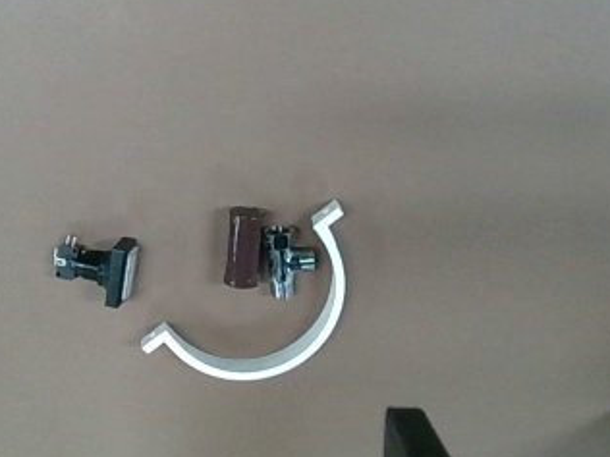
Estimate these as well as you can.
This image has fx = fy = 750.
- depth of the point at (307, 66): 58.3 cm.
- the point at (275, 16) z distance from camera: 56.8 cm.
- camera range to the point at (265, 238): 60.3 cm.
- distance the point at (37, 195) to the point at (153, 322): 14.4 cm.
- sensor-to-point at (153, 322) distance: 62.7 cm.
